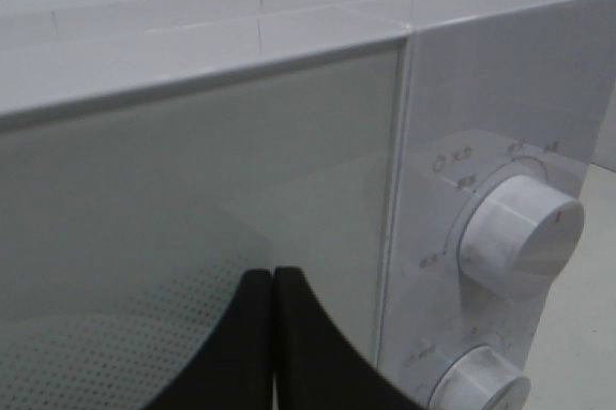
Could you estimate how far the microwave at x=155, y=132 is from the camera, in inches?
Somewhere near 4 inches.
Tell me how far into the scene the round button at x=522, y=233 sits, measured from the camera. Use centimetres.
About 14 centimetres from the camera.
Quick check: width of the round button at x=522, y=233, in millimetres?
That'd be about 32 millimetres.
